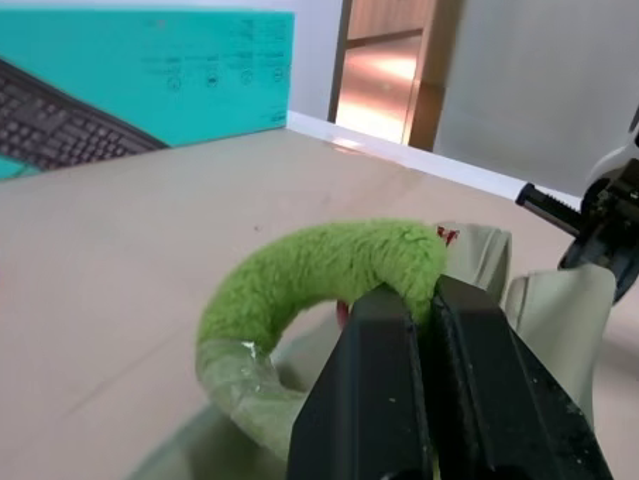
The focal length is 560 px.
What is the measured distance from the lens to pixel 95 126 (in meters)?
0.631

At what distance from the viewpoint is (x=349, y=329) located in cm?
7.5

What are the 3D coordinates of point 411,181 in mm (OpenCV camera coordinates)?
(124, -78, 740)

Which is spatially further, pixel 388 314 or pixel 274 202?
pixel 274 202

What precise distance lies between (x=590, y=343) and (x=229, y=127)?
2.097 feet

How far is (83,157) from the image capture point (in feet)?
2.071

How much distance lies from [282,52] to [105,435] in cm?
62.0

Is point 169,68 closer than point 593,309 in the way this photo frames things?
No

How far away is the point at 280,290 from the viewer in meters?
0.113

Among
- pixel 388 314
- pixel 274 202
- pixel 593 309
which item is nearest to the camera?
pixel 388 314

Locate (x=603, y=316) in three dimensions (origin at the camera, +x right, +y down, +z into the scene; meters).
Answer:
(0.117, 0.032, 0.217)

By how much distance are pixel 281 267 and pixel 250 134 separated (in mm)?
719

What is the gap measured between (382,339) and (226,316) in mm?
47

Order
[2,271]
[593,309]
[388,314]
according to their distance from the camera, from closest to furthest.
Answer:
1. [388,314]
2. [593,309]
3. [2,271]

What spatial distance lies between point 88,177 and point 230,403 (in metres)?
0.563

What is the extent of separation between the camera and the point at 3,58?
0.545m

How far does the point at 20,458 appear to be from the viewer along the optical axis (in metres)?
0.298

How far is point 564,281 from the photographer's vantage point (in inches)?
9.31

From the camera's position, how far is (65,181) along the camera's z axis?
1.953ft

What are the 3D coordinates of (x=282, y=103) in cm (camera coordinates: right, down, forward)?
(-5.3, -20.1, 83.5)

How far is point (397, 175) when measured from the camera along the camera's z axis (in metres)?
0.748

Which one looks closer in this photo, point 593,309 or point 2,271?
point 593,309

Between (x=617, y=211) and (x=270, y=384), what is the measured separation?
0.796ft
